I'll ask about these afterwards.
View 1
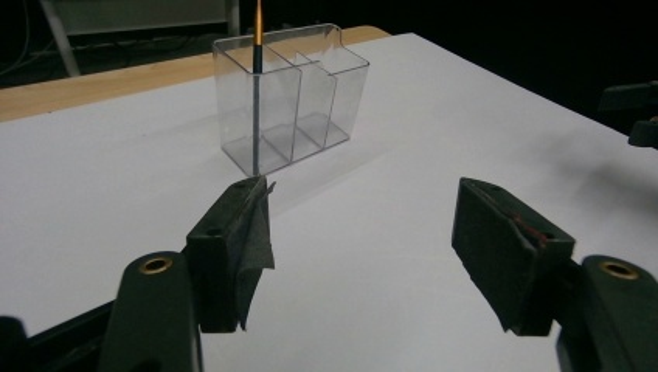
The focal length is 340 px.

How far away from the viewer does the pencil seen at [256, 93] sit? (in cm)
24.0
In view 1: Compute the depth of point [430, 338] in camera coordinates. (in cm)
22.0
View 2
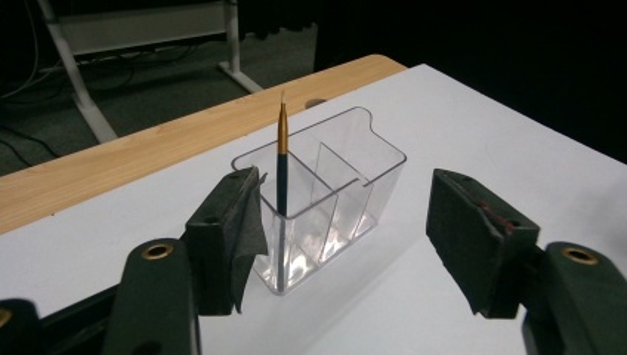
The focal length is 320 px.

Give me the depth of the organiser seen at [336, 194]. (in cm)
20.2
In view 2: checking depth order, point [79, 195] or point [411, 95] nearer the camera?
point [79, 195]
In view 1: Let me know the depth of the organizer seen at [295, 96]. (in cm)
26.5
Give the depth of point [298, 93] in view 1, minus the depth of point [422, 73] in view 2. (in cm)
-29.6
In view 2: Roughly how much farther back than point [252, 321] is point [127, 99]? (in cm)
129.6
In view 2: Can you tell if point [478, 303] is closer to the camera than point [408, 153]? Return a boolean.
true
